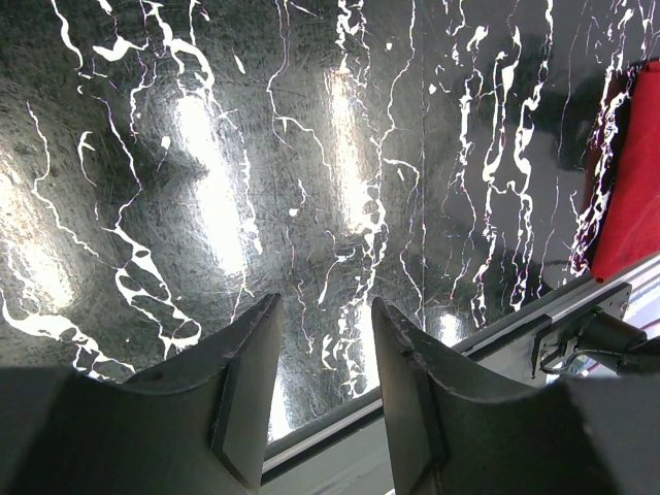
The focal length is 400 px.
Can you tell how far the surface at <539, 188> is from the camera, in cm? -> 39.8 cm
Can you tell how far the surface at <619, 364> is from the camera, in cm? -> 48.0 cm
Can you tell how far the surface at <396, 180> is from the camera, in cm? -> 30.7 cm
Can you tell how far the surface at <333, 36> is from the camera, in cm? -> 24.3 cm
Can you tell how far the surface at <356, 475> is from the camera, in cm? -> 41.6 cm
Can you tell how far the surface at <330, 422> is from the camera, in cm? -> 37.2 cm
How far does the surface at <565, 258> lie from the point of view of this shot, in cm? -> 47.1 cm
